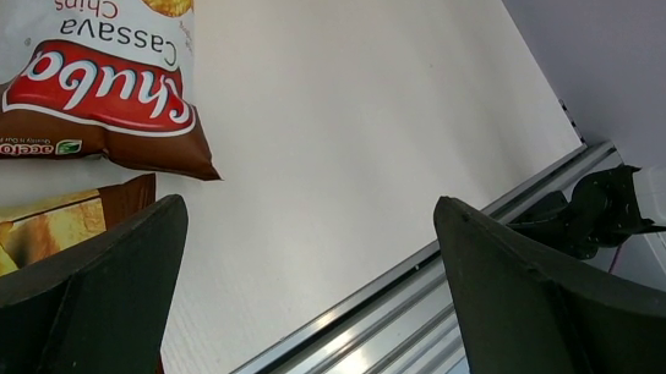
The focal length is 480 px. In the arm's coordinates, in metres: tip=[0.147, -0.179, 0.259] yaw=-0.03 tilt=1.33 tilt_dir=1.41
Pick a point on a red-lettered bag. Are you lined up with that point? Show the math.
Red-lettered bag: at (93, 38)
Going straight down, the gripper lands at: (147, 296)
Gap right in the picture ≈ -0.075 m
Gap up in the picture ≈ 0.153 m
Picture right, in the arm's axes = (cos(yaw), sin(yaw)) = (cos(-0.03), sin(-0.03)) = (1.000, -0.030)
Picture up, in the arm's axes = (-sin(yaw), cos(yaw)) = (0.030, 1.000)
Move = gap right × picture right + gap up × picture up = -0.075 × (1.000, -0.030) + 0.153 × (0.030, 1.000) = (-0.070, 0.155) m
Target = tip + move = (0.147, -0.179) + (-0.070, 0.155) = (0.077, -0.024) m
Length of the move = √((-0.070)² + 0.155²) = 0.170 m
Lined up (within 0.02 m)? 0.170 ≥ 0.02, so no
